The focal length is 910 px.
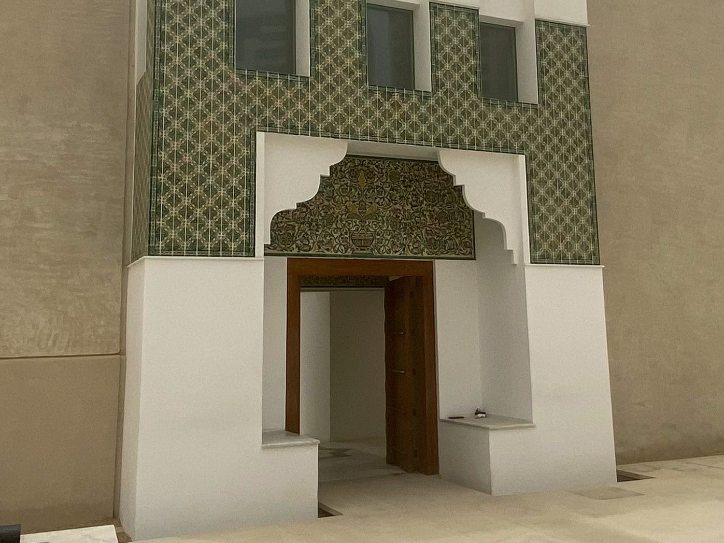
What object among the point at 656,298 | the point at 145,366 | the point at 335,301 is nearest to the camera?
the point at 145,366

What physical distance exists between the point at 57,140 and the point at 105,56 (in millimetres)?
688

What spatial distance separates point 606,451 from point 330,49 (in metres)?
3.58

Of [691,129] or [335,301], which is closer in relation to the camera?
[691,129]

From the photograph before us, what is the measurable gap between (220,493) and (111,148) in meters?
2.40

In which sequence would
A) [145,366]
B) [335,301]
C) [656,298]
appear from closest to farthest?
[145,366] → [656,298] → [335,301]

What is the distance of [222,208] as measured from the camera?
571cm

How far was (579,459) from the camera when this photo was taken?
263 inches

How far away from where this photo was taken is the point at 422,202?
6924 millimetres

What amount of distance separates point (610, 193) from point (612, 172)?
0.61 ft

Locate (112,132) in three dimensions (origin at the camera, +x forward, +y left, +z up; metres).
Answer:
(6.23, 1.68, 0.95)

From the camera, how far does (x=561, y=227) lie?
6784mm

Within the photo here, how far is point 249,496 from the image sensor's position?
569 cm

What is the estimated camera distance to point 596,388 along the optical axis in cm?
680

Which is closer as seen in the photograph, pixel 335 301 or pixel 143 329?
pixel 143 329

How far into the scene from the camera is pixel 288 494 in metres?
5.78

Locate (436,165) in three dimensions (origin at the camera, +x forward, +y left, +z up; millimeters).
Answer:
(6963, -581, 833)

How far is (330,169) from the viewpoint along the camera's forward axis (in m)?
6.53

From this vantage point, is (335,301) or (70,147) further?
(335,301)

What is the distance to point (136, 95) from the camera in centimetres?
621

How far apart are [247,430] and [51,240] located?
70.1 inches

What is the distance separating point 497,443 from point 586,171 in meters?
2.20

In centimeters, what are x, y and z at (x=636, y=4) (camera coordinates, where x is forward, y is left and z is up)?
(821, -259, 252)
